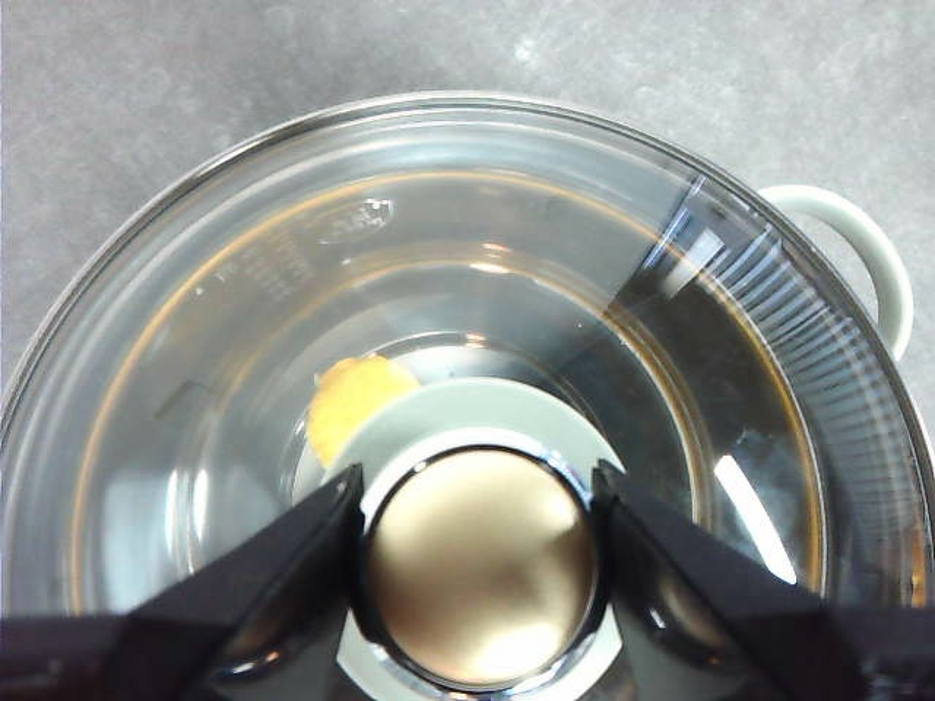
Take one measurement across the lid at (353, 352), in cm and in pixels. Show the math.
True size ≈ 21.3 cm
Edges: (30, 356), (882, 347)
Size in the image = √((882 - 30)² + (356 - 347)²) = 852 px
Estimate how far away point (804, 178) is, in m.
0.338
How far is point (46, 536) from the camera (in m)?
0.168
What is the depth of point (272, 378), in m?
0.205
